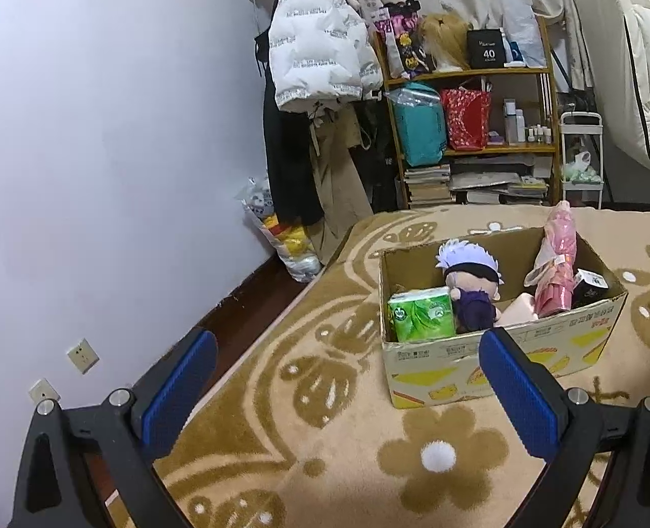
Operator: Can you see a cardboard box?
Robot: yes
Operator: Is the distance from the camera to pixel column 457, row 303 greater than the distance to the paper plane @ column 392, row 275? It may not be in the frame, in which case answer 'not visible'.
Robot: not visible
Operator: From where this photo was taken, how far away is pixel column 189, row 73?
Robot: approximately 968 mm
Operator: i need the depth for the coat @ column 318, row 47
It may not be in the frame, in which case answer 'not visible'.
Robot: approximately 812 mm
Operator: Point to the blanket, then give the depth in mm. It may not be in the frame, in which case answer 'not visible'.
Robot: column 303, row 456, 272 mm
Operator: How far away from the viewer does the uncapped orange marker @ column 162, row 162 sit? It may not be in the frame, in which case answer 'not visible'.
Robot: not visible
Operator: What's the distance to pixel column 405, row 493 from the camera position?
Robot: approximately 211 mm
